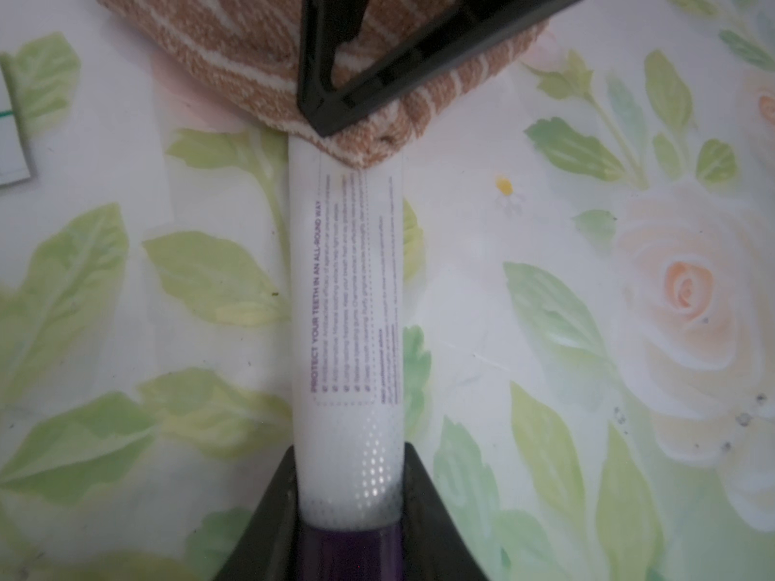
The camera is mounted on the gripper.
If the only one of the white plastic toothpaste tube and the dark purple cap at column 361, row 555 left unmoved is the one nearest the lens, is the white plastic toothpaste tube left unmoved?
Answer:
No.
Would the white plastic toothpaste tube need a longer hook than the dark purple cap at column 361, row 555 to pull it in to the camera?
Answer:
Yes.
